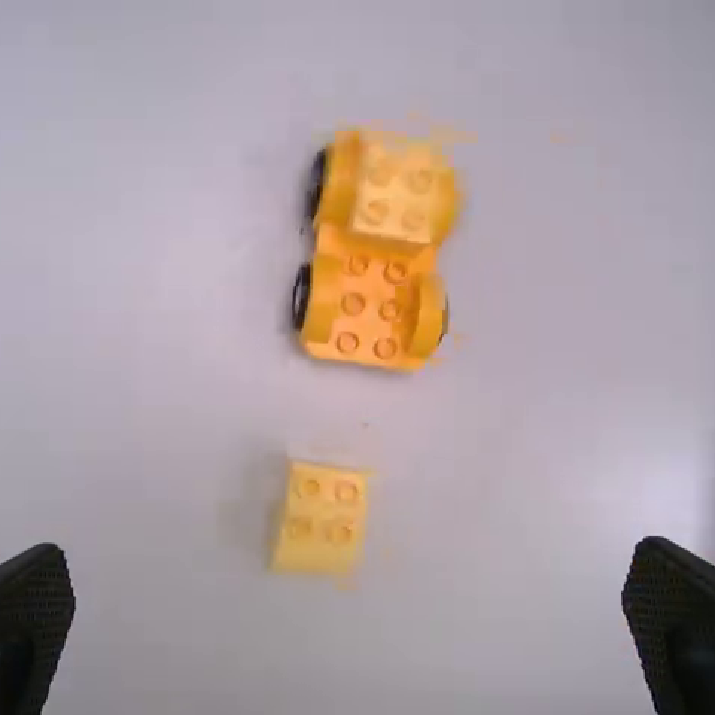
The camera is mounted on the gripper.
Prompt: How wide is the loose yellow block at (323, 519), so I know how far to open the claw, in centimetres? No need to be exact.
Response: Around 4 cm

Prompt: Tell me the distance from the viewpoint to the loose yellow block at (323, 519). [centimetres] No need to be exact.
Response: Around 23 cm

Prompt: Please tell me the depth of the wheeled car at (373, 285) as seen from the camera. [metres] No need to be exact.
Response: Around 0.24 m

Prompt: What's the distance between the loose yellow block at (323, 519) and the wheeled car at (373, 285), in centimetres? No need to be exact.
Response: Around 10 cm

